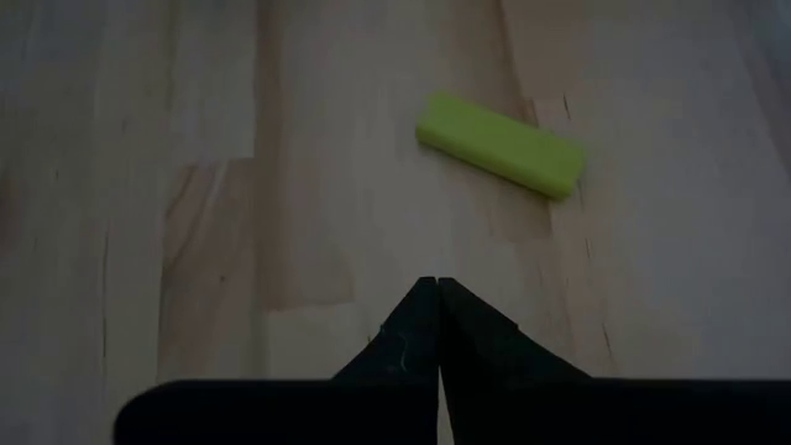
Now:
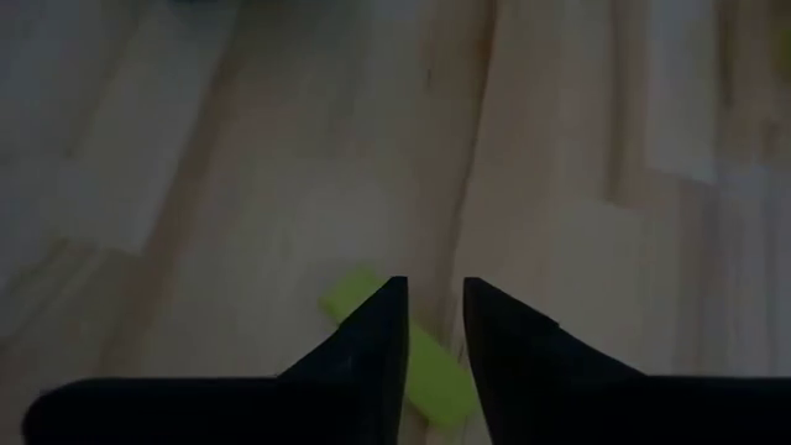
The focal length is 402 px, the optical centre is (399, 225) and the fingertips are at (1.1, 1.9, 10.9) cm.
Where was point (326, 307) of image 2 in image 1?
[423, 134]
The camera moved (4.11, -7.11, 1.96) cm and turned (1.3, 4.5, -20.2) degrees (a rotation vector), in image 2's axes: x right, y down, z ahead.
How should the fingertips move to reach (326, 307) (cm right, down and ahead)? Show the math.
In image 1: (423, 134)
Lens distortion: small
Corrected for the turn = (423, 134) rotated by (-1.3, -4.5, 20.2) degrees = (420, 152)
Parallax in y = 152 - 307 = -155 px
Pixels from centre = 152 - 225 = -73 px
Depth = (focal length * move down - pixels from centre * move ahead) / parallax = (402 * (-7.11) - (-73) * 1.96) / (-155) = (-2858.22 - (-143.08)) / (-155) = -2715.14 / (-155) = 17.5 cm
Right of the camera = (x - centre x) * depth / focal length = (326 - 399) * 17.5 / 402 = -3.2 cm
Down from the camera = (y - centre y) * depth / focal length = (307 - 225) * 17.5 / 402 = 3.6 cm
Offset = (right, down, depth) - fingertips = (-3.2, 3.6, 17.5) - (1.1, 1.9, 10.9) = (-4.3, 1.7, 6.6) cm
Would the fingertips close on that exact spot? no
